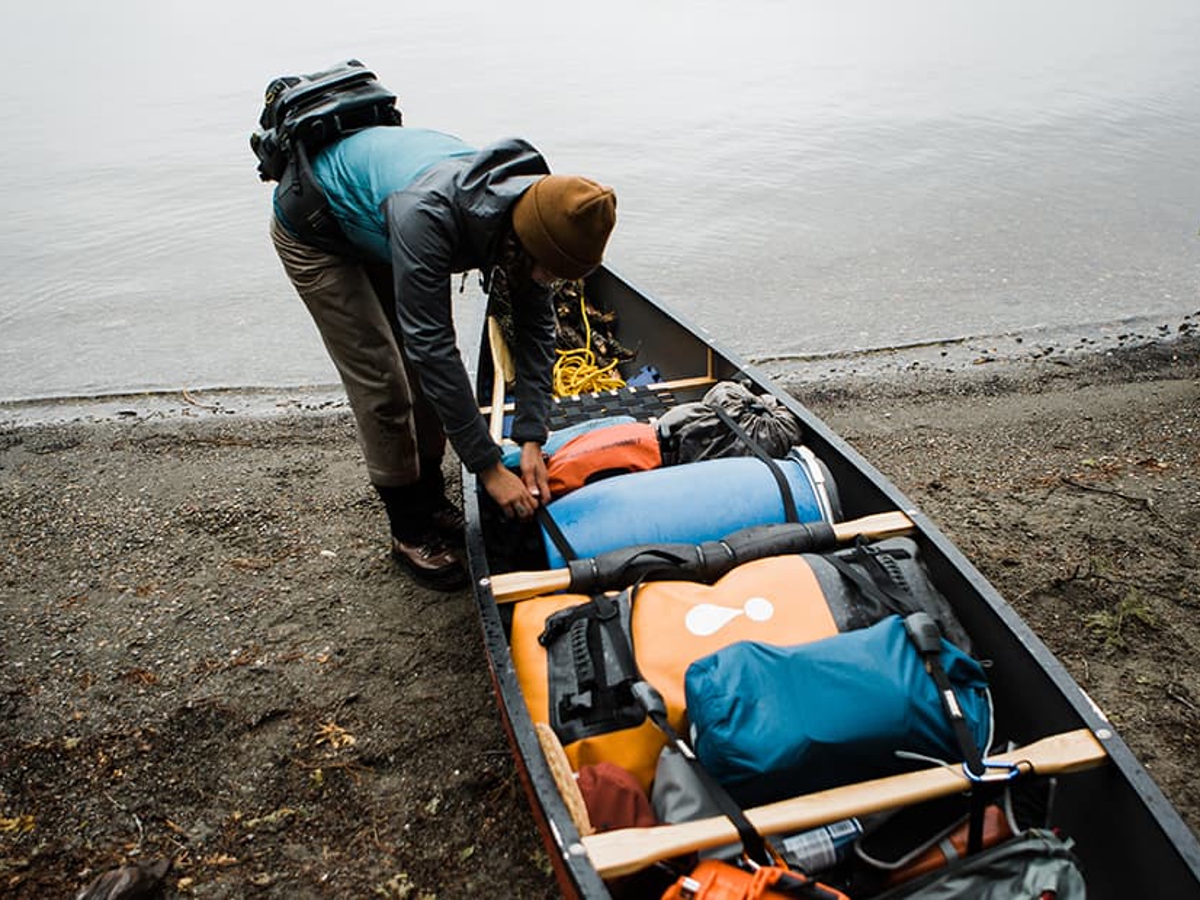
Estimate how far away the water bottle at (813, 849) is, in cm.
232.0
